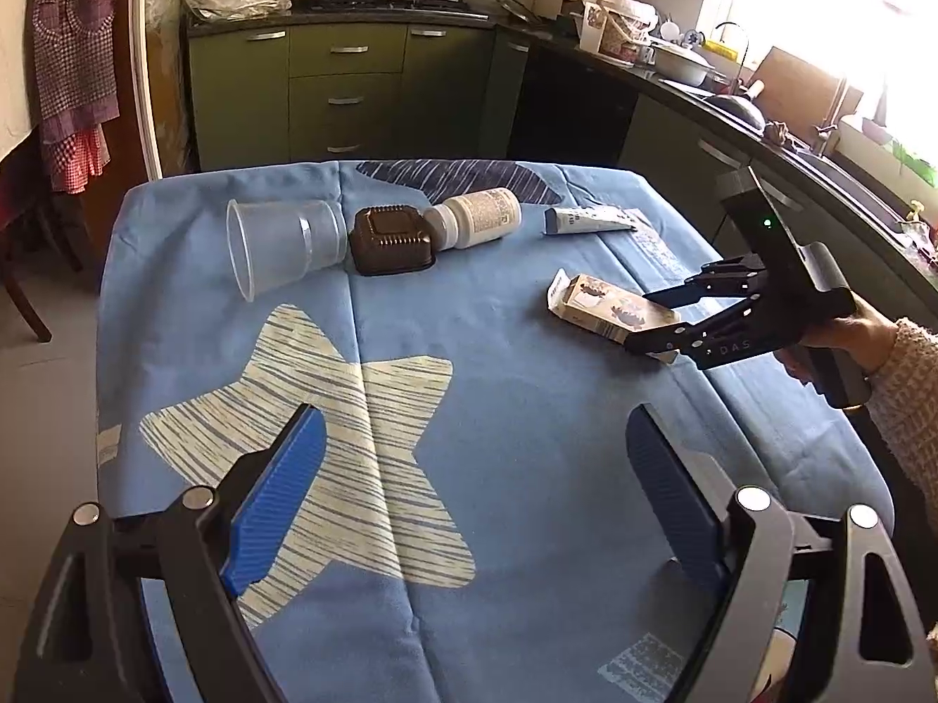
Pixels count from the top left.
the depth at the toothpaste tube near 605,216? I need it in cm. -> Approx. 44.7 centimetres.
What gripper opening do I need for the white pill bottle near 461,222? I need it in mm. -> Approx. 45 millimetres.
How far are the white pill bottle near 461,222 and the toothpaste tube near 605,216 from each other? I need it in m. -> Approx. 0.175 metres.
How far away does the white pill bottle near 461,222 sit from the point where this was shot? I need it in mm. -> Approx. 364 millimetres.
